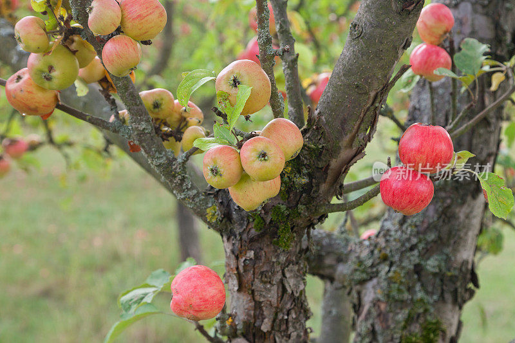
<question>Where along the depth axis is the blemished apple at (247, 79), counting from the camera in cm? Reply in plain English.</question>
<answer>I'd estimate 69.6cm.</answer>
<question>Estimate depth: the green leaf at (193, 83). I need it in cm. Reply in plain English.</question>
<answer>About 73.0cm.</answer>
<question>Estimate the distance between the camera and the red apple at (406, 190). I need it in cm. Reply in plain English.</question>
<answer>Somewhere near 73.6cm.</answer>
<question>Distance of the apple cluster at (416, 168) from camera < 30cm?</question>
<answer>No.</answer>
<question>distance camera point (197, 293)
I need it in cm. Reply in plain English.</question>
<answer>Maybe 77.3cm.</answer>
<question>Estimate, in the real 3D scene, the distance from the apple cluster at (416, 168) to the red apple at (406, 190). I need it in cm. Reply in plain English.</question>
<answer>Around 3.2cm, point to point.</answer>
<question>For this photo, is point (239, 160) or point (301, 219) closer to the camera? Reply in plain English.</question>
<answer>Point (239, 160) is closest.</answer>
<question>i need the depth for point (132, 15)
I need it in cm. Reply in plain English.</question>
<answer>That's 70.5cm.</answer>
